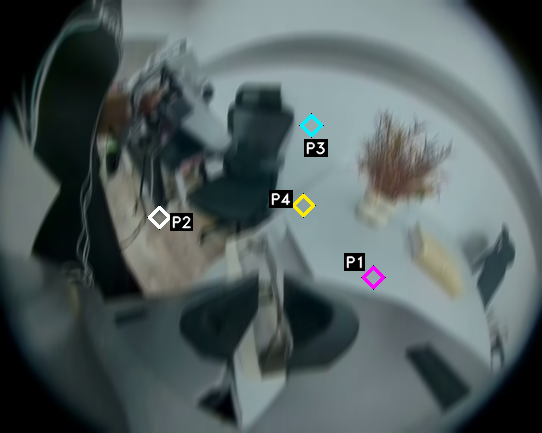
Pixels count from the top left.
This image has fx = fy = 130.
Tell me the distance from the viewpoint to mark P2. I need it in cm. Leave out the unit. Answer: 117.9
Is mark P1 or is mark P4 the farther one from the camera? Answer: mark P4
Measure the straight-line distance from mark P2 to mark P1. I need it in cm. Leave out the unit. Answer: 175.3
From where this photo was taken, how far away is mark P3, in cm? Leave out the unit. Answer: 72.9
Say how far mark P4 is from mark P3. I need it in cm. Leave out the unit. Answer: 73.7
